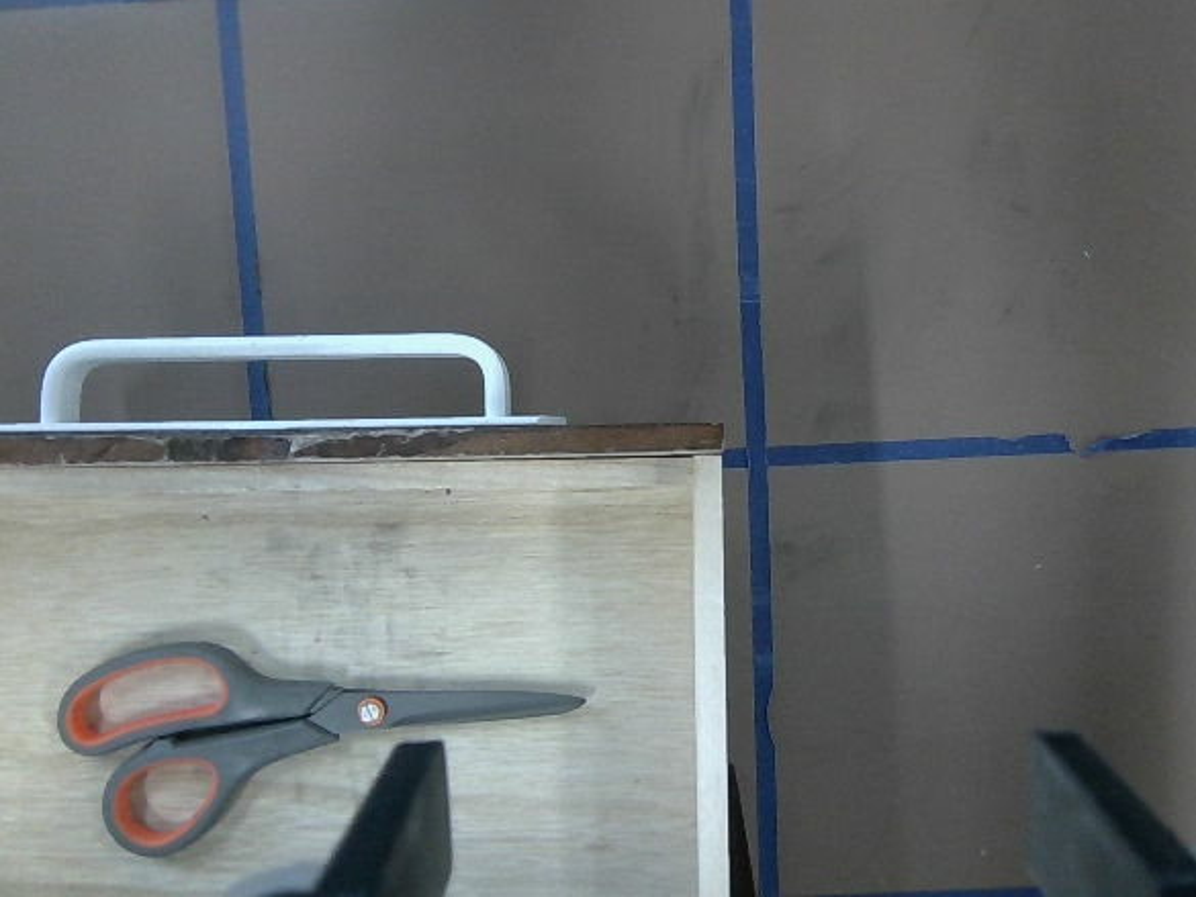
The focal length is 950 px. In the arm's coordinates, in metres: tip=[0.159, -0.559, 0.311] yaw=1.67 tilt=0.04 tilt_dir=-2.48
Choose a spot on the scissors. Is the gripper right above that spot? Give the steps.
Scissors: at (215, 722)
Where the gripper would land: (706, 550)
Gap right in the picture ≈ -0.188 m
Gap up in the picture ≈ -0.071 m
Picture right, in the arm's axes = (cos(yaw), sin(yaw)) = (cos(1.67), sin(1.67)) = (-0.099, 0.995)
Picture up, in the arm's axes = (-sin(yaw), cos(yaw)) = (-0.995, -0.099)
Move = gap right × picture right + gap up × picture up = -0.188 × (-0.099, 0.995) + (-0.071) × (-0.995, -0.099) = (0.089, -0.180) m
Goal = tip + move = (0.159, -0.559) + (0.089, -0.180) = (0.248, -0.739) m
Length of the move = √(0.089² + (-0.180)²) = 0.201 m
Lined up (within 0.02 m)? 0.201 ≥ 0.02, so no
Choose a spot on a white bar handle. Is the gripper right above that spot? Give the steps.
White bar handle: at (70, 366)
Where the gripper would land: (706, 550)
Gap right in the picture ≈ -0.228 m
Gap up in the picture ≈ 0.066 m
Picture right, in the arm's axes = (cos(yaw), sin(yaw)) = (cos(1.67), sin(1.67)) = (-0.099, 0.995)
Picture up, in the arm's axes = (-sin(yaw), cos(yaw)) = (-0.995, -0.099)
Move = gap right × picture right + gap up × picture up = -0.228 × (-0.099, 0.995) + 0.066 × (-0.995, -0.099) = (-0.043, -0.233) m
Goal = tip + move = (0.159, -0.559) + (-0.043, -0.233) = (0.116, -0.792) m
Length of the move = √((-0.043)² + (-0.233)²) = 0.237 m
Lined up (within 0.02 m)? 0.237 ≥ 0.02, so no
